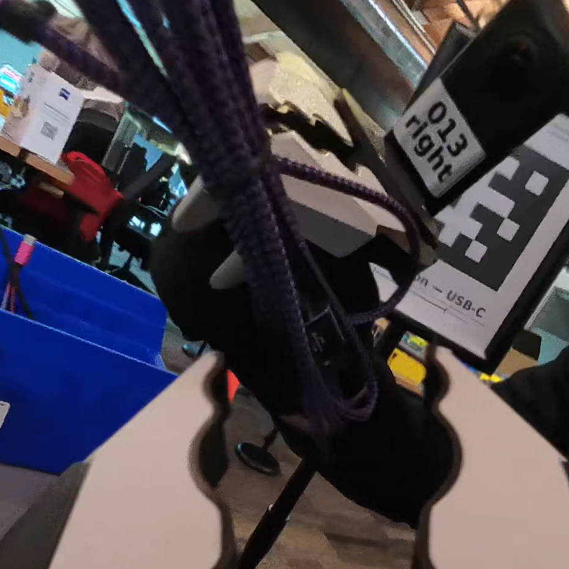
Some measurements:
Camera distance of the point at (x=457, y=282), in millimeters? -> 592
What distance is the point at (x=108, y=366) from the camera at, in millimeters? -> 312
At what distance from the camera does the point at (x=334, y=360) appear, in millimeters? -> 151
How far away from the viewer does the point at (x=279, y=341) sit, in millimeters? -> 135
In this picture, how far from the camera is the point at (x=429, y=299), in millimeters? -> 597
